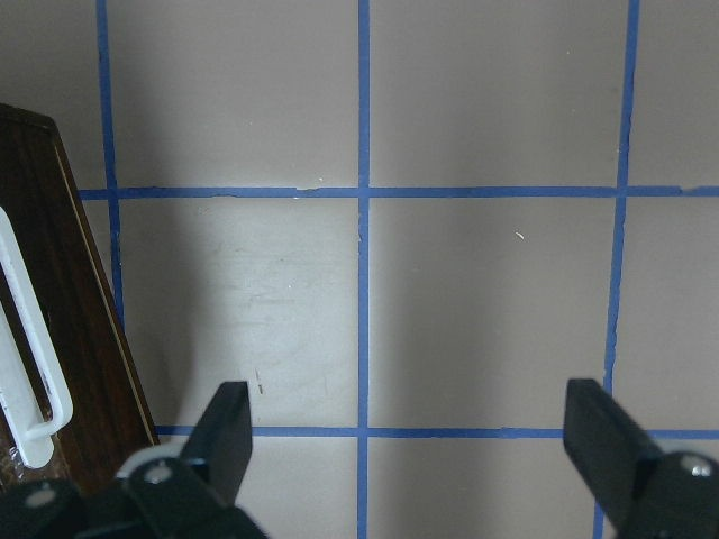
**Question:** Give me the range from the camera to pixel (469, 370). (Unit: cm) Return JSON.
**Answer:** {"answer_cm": 51.1}

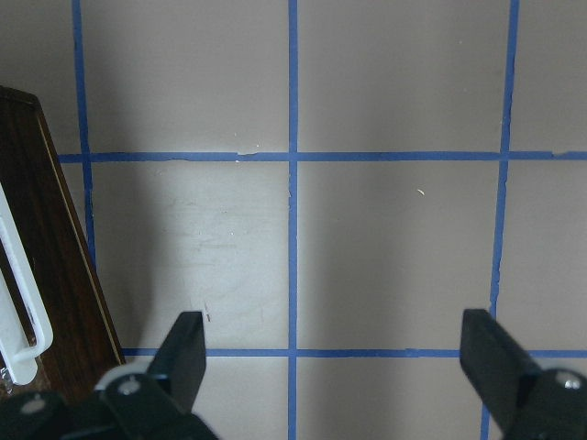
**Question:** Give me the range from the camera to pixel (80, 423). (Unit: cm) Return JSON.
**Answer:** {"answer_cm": 9.7}

